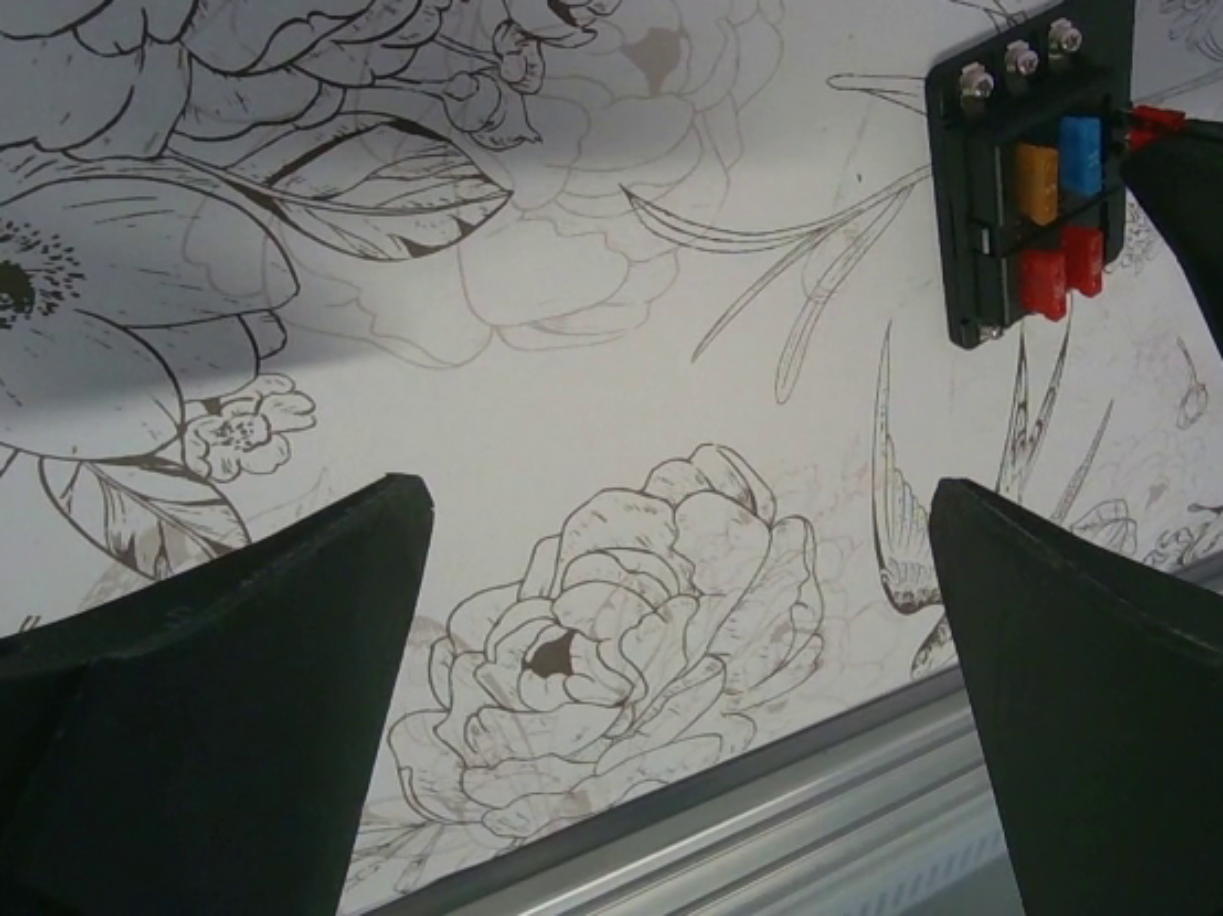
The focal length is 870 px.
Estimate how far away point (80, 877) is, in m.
0.068
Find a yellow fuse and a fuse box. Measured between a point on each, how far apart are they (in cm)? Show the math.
Yellow fuse: at (1036, 164), depth ≈ 20.8 cm
Fuse box: at (1027, 104), depth ≈ 21.4 cm
Offset across the image ≈ 1.7 cm
Depth offset = 21.4 - 20.8 = 0.6 cm
Straight-line distance = √(offset across the image² + depth offset²) = √(1.7² + 0.6²) = 1.8 cm
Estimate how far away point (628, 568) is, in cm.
23.3
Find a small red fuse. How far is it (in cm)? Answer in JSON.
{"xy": [1043, 265], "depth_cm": 22.6}
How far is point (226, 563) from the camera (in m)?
0.100
